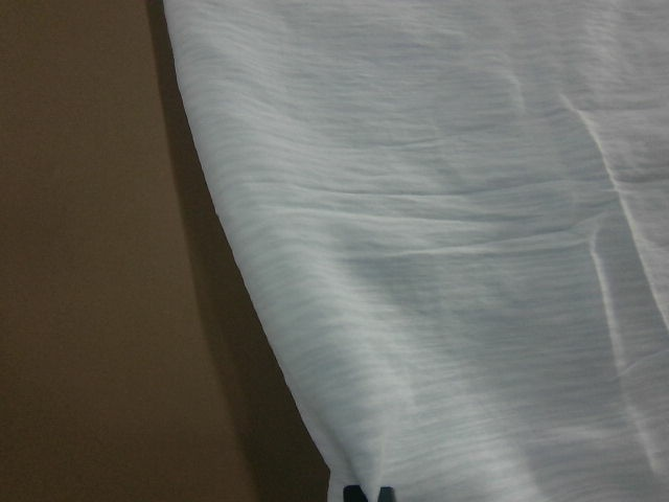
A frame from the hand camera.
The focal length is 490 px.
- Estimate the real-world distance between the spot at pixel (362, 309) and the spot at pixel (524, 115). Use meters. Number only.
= 0.134
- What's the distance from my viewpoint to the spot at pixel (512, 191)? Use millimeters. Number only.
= 232
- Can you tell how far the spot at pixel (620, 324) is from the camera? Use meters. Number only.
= 0.224
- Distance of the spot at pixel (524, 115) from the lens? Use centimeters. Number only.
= 24.4
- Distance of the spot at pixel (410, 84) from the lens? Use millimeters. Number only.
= 238
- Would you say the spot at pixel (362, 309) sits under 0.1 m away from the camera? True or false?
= False.
